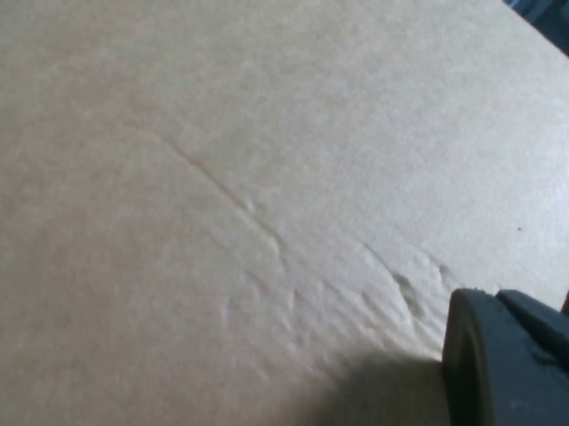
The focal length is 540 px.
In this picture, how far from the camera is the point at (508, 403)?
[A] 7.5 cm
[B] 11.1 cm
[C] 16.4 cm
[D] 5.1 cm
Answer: [A] 7.5 cm
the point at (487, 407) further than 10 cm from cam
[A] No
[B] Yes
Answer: [A] No
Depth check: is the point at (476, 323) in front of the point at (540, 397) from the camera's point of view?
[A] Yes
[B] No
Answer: [B] No
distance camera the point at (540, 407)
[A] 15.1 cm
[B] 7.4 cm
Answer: [B] 7.4 cm
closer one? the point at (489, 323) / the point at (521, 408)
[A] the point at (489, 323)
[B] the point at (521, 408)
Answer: [B] the point at (521, 408)
